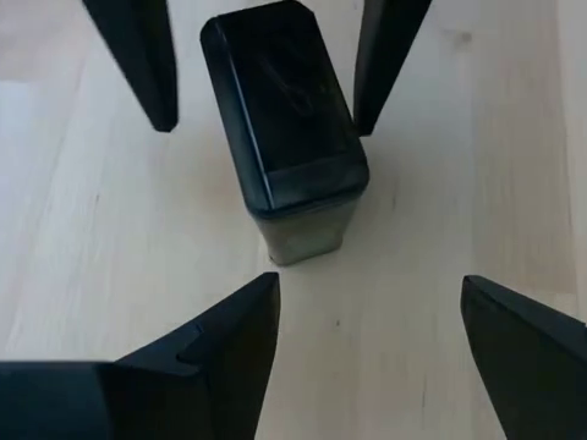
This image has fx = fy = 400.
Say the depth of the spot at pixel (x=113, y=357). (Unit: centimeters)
16.2 cm.
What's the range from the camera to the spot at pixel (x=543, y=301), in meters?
0.162 m.
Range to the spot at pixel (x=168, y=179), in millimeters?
181 mm.
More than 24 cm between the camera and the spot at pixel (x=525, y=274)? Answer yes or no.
No.
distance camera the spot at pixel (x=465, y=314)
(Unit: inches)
3.9 in.
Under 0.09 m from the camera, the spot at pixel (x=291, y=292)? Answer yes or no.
No.
